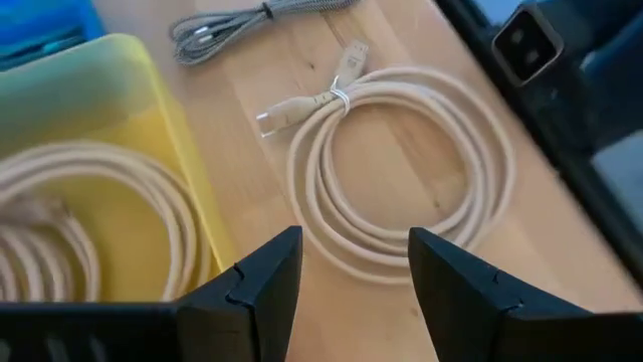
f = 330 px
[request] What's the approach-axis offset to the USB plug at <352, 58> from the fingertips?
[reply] about 18.3cm
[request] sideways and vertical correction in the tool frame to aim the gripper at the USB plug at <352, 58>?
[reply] right: 1.1cm and up: 6.1cm
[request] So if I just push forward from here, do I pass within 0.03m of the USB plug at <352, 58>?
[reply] nope
